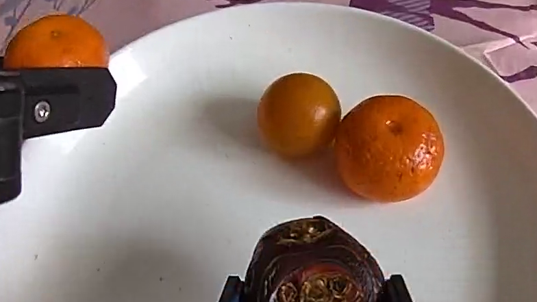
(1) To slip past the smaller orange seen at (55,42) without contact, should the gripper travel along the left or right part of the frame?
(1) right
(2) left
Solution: 1
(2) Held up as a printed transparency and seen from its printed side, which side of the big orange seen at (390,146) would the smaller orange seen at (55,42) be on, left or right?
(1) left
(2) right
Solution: 1
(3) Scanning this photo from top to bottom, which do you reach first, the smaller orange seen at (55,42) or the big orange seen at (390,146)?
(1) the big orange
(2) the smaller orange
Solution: 2
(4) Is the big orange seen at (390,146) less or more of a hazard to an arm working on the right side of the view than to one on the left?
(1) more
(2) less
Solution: 1
